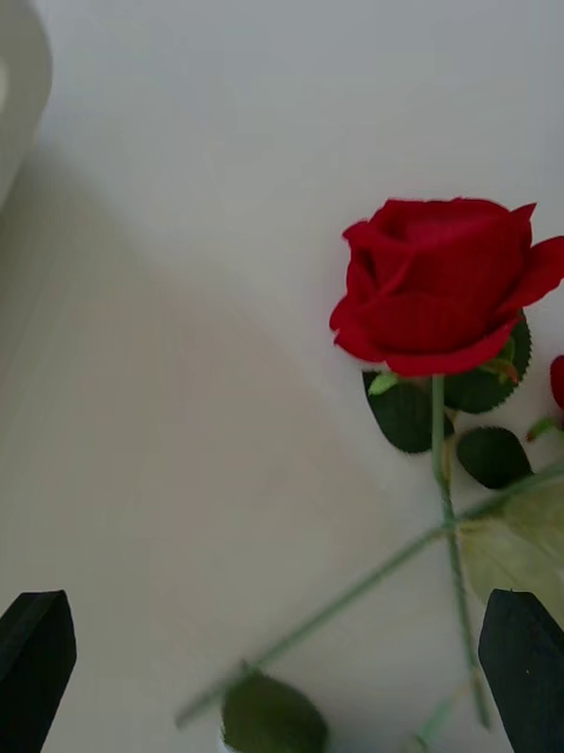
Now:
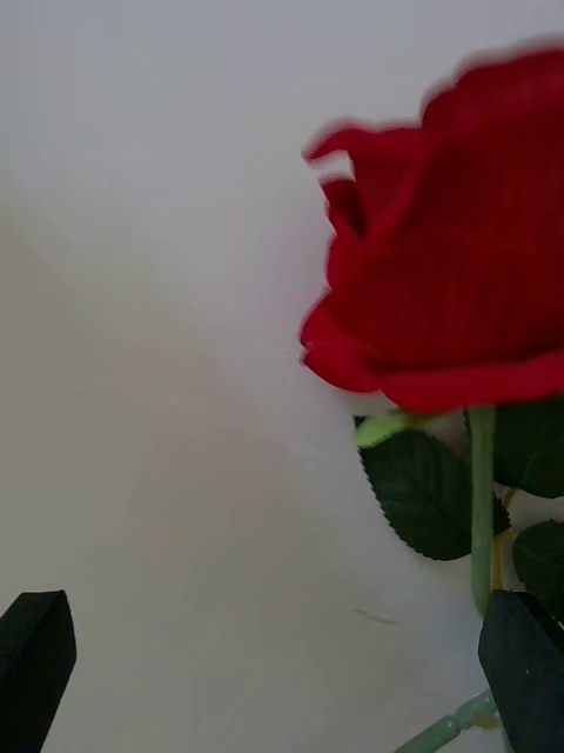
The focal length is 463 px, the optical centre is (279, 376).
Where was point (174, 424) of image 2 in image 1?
[253, 381]
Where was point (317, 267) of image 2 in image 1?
[340, 281]
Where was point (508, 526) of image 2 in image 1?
[452, 432]
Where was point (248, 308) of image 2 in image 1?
[298, 308]
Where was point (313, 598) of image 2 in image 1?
[337, 480]
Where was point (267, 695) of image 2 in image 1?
[310, 538]
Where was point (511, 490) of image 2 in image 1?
[455, 411]
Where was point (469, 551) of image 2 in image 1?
[430, 447]
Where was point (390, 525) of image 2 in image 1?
[384, 435]
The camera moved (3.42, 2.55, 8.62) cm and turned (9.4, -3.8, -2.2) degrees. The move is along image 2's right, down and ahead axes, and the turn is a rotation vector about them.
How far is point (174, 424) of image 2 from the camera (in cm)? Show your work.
Match in image 1: (253, 381)
Lens distortion: small
With the camera's turn undone = (253, 381) rotated by (-9.4, 3.8, 2.2) degrees = (282, 457)
Parallax in x = 282 - 174 = 108 px
Pixels from centre = 282 - 279 = 3 px
Depth = (focal length * move right - pixels from centre * move ahead) / parallax = (463 * 3.42 - 3 * 8.62) / 108 = (1583.46 - 25.86) / 108 = 1557.6 / 108 = 14.4 cm
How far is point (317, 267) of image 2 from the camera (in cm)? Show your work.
Match in image 1: (340, 281)
Lens distortion: small
With the camera's turn undone = (340, 281) rotated by (-9.4, 3.8, 2.2) degrees = (372, 361)
Parallax in y = 361 - 267 = 94 px
Pixels from centre = 361 - 376 = -15 px
Depth = (focal length * move down - pixels from centre * move ahead) / parallax = (463 * 2.55 - (-15) * 8.62) / 94 = (1180.65 - (-129.3)) / 94 = 1309.95 / 94 = 13.9 cm
